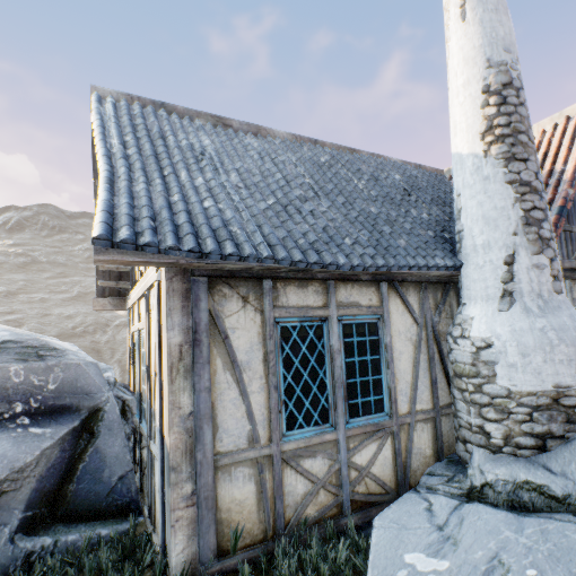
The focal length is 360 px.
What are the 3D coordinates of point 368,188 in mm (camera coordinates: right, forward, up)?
(1419, 6423, 1755)

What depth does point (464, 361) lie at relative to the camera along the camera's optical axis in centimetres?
463

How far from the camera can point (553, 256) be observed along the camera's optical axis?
4580 mm

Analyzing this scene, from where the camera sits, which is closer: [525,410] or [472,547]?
[472,547]

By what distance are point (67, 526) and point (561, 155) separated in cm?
896

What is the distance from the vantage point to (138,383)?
526 centimetres

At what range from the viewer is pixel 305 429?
13.3 feet

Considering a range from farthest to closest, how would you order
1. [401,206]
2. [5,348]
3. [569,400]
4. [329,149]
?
[329,149], [401,206], [5,348], [569,400]

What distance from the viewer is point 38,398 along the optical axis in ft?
14.5

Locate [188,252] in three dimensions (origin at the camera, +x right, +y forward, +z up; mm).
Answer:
(-896, 3232, 315)

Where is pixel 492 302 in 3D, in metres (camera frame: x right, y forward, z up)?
(2.60, 4.61, -0.18)

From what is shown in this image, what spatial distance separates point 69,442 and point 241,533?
8.01 ft

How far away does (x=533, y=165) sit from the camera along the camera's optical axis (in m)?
4.75

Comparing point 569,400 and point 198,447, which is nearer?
point 198,447

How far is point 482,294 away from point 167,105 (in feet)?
18.2

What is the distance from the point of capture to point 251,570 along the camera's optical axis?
10.6 ft

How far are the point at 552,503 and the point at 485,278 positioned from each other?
2.54 m

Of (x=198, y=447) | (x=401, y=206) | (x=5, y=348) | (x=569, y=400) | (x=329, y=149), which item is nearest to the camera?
(x=198, y=447)

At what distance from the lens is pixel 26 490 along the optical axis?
3822 millimetres

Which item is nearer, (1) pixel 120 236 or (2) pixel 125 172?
(1) pixel 120 236

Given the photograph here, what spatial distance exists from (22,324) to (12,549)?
4369cm

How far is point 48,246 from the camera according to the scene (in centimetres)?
7974

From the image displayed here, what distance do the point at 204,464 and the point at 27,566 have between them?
7.26 ft
